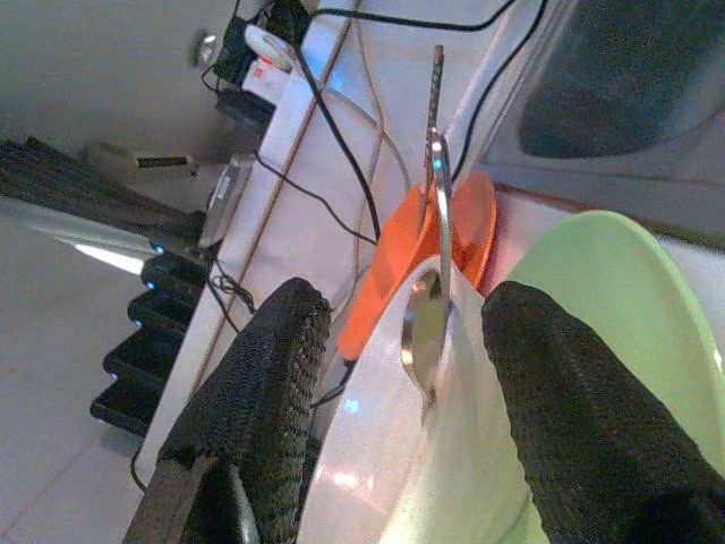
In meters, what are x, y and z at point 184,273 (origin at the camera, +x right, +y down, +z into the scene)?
(-0.268, -0.001, 0.671)

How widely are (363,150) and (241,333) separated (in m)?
0.499

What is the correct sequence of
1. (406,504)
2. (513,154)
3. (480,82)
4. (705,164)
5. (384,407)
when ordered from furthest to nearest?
1. (480,82)
2. (513,154)
3. (384,407)
4. (705,164)
5. (406,504)

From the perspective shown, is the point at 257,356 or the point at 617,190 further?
the point at 617,190

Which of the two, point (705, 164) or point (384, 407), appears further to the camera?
point (384, 407)

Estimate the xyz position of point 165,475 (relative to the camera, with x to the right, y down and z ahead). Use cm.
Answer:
(-2.7, 2.7, 6.1)

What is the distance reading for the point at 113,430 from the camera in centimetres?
77.8

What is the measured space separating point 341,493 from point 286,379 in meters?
0.210

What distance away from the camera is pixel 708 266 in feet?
0.480

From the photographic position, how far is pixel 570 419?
0.223 feet

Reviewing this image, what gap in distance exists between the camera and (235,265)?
60.0 cm

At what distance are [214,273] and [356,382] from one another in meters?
0.365

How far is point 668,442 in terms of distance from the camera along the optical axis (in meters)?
0.060

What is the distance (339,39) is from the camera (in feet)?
1.714

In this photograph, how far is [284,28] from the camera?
548 mm

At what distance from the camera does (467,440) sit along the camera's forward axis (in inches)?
5.83

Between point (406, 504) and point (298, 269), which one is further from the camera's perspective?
point (298, 269)

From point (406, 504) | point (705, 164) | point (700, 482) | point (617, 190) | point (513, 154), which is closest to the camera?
point (700, 482)

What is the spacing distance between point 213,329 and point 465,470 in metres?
0.536

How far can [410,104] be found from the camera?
0.551m

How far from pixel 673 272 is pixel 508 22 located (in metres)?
0.471

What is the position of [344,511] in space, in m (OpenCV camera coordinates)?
(-0.012, 0.127, 0.245)

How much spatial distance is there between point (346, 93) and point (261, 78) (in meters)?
0.128
